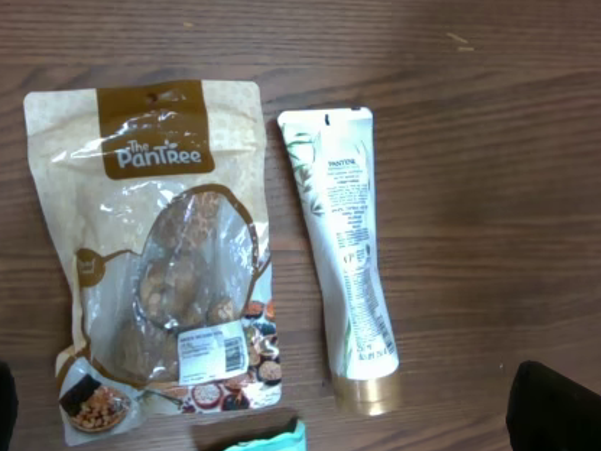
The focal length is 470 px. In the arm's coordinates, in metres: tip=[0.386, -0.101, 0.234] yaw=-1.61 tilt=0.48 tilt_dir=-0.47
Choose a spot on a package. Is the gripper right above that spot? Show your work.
Package: at (148, 153)
Where the gripper would land: (183, 264)
Gap right in the image ≈ -0.023 m
Gap up in the image ≈ 0.071 m
Image right, in the arm's axes = (cos(yaw), sin(yaw)) = (cos(-1.61), sin(-1.61)) = (-0.039, -0.999)
Image up, in the arm's axes = (-sin(yaw), cos(yaw)) = (0.999, -0.039)
Move = gap right × image right + gap up × image up = -0.023 × (-0.039, -0.999) + 0.071 × (0.999, -0.039) = (0.072, 0.020) m
New position = tip + move = (0.386, -0.101) + (0.072, 0.020) = (0.458, -0.081) m
Distance to move = √(0.072² + 0.020²) = 0.075 m
Lined up (within 0.02 m)? 0.075 ≥ 0.02, so no
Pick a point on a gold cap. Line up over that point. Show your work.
Gold cap: at (366, 396)
Where the gripper would land: (183, 264)
Gap right in the image ≈ 0.119 m
Gap up in the image ≈ -0.086 m
Image right, in the arm's axes = (cos(yaw), sin(yaw)) = (cos(-1.61), sin(-1.61)) = (-0.039, -0.999)
Image up, in the arm's axes = (-sin(yaw), cos(yaw)) = (0.999, -0.039)
Move = gap right × image right + gap up × image up = 0.119 × (-0.039, -0.999) + (-0.086) × (0.999, -0.039) = (-0.091, -0.116) m
New position = tip + move = (0.386, -0.101) + (-0.091, -0.116) = (0.295, -0.217) m
Distance to move = √((-0.091)² + (-0.116)²) = 0.147 m
Lined up before moving (within 0.02 m)? 0.147 ≥ 0.02, so no
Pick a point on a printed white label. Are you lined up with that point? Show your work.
Printed white label: at (213, 346)
Where the gripper would land: (183, 264)
Gap right in the image ≈ 0.020 m
Gap up in the image ≈ -0.054 m
Image right, in the arm's axes = (cos(yaw), sin(yaw)) = (cos(-1.61), sin(-1.61)) = (-0.039, -0.999)
Image up, in the arm's axes = (-sin(yaw), cos(yaw)) = (0.999, -0.039)
Move = gap right × image right + gap up × image up = 0.020 × (-0.039, -0.999) + (-0.054) × (0.999, -0.039) = (-0.055, -0.018) m
New position = tip + move = (0.386, -0.101) + (-0.055, -0.018) = (0.331, -0.119) m
Distance to move = √((-0.055)² + (-0.018)²) = 0.058 m
Lined up (within 0.02 m)? 0.058 ≥ 0.02, so no
